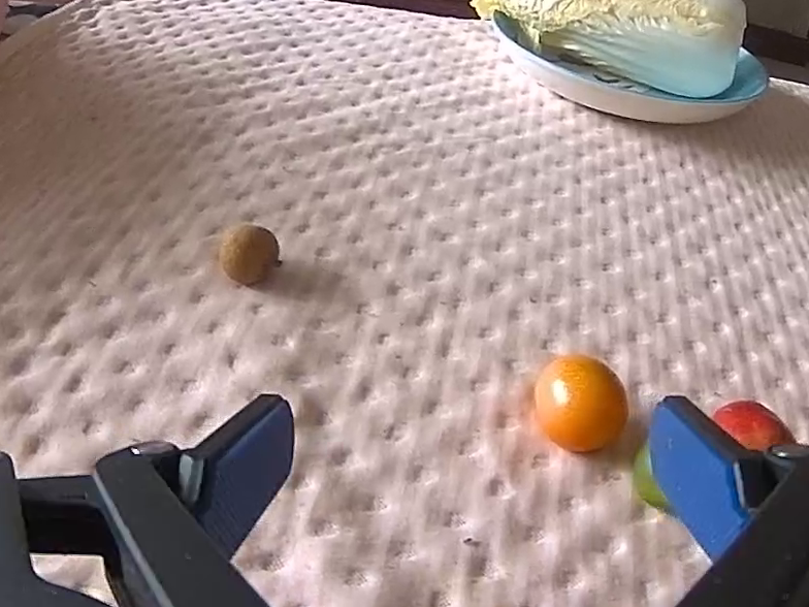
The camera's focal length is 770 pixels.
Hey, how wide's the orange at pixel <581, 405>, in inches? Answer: Approx. 1.2 in
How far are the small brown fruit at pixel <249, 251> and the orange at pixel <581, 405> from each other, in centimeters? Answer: Approx. 14.4 cm
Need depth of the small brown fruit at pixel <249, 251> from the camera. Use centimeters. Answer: Approx. 30.0 cm
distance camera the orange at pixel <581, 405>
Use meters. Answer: Approx. 0.249 m
